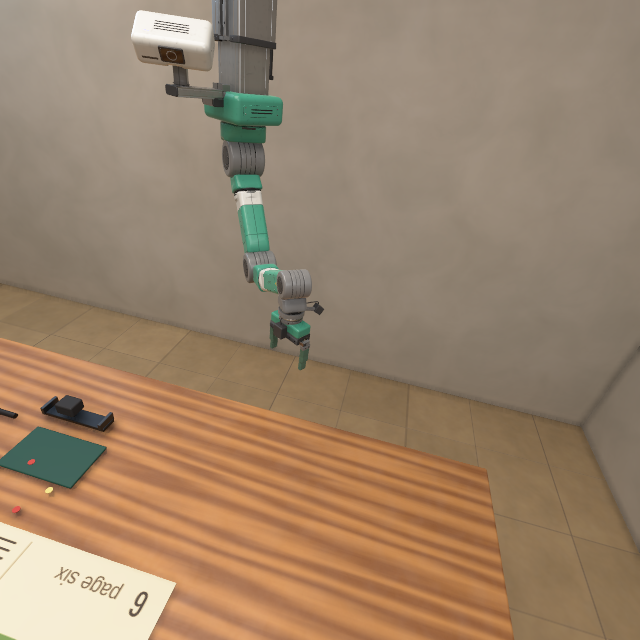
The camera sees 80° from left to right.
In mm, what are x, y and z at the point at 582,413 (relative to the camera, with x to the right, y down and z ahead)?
(1636, 583, 2353)

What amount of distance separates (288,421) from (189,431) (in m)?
0.298

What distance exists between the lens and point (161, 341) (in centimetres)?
261.6

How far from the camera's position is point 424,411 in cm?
235.1

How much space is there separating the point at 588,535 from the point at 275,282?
1.958m

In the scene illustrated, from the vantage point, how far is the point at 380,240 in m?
2.092

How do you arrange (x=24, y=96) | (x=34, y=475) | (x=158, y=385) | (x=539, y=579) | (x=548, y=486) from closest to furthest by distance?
(x=34, y=475) → (x=158, y=385) → (x=539, y=579) → (x=548, y=486) → (x=24, y=96)

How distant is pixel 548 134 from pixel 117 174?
230.3 centimetres

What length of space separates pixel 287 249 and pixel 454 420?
57.32 inches

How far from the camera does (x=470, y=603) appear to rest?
83.0cm

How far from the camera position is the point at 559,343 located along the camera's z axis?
7.068ft

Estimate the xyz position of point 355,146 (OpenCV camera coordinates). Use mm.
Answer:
(177, -863, 1879)

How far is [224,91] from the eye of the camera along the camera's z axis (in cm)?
107.0

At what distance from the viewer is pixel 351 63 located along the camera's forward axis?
1707 mm

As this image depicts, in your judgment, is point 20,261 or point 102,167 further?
point 20,261

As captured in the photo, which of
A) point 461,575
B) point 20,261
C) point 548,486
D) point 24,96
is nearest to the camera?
point 461,575

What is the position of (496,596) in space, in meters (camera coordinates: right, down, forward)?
(0.397, 0.621, 0.848)

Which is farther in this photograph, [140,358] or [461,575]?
[140,358]

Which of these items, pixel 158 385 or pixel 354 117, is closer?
pixel 158 385

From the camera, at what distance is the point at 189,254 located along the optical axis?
2432 mm

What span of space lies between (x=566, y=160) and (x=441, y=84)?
66.0 centimetres

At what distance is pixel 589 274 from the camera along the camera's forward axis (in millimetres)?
1928

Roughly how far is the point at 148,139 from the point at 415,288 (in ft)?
5.655
